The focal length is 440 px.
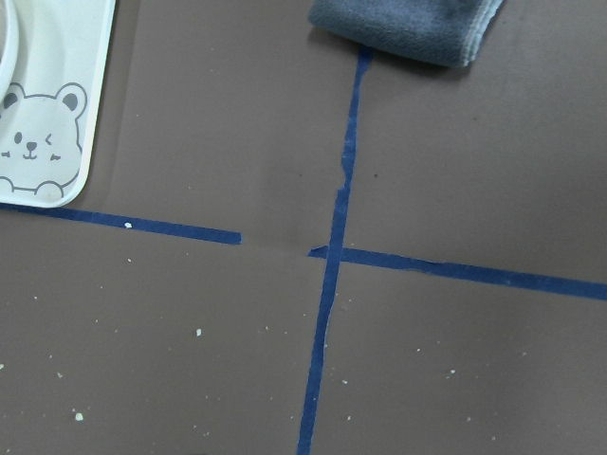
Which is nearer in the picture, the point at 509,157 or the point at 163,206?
the point at 509,157

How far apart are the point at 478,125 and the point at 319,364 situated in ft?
0.642

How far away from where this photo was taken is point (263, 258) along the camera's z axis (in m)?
0.326

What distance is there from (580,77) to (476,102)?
0.064 meters

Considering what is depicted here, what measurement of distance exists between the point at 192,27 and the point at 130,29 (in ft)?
0.198

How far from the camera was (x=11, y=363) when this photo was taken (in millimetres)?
381

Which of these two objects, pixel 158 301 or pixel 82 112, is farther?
pixel 82 112

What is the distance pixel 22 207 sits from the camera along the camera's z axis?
1.289 feet

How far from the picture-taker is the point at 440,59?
11.33 inches

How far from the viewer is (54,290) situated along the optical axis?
1.231 feet

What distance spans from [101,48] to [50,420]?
0.320 m

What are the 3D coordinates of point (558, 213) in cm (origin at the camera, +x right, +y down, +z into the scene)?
(15.9, -0.8, 27.4)

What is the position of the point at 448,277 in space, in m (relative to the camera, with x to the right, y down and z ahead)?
(0.094, 0.034, 0.289)

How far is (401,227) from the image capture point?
0.300 meters

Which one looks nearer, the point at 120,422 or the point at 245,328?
the point at 245,328

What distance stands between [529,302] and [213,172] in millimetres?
240

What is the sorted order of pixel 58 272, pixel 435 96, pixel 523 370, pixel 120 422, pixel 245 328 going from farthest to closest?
1. pixel 58 272
2. pixel 120 422
3. pixel 245 328
4. pixel 435 96
5. pixel 523 370

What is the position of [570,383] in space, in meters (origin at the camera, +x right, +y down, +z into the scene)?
(0.161, 0.095, 0.265)

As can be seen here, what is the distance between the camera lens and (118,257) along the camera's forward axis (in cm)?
36.1

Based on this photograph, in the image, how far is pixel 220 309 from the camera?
33.2cm

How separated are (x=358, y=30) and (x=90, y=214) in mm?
261

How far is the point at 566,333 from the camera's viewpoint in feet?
0.878

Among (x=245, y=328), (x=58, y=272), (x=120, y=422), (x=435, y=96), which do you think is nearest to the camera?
(x=435, y=96)
